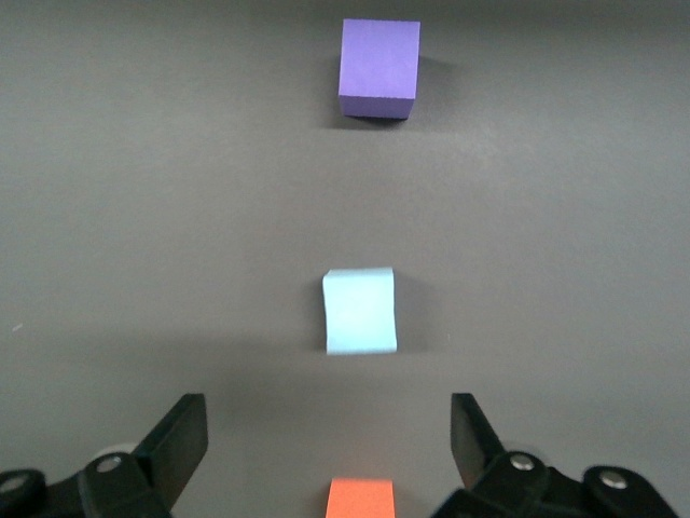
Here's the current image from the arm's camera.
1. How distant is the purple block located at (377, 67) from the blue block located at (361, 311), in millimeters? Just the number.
196
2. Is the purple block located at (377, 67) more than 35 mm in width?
yes
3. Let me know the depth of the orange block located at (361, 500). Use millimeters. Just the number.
384
